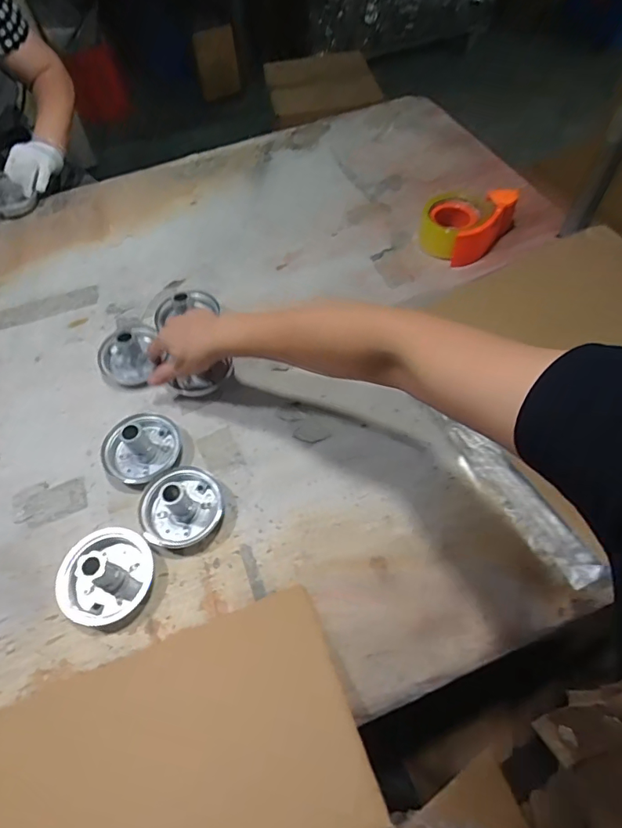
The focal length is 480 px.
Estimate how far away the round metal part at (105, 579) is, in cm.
49.4
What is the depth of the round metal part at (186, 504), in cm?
53.5
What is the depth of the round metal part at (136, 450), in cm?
57.7
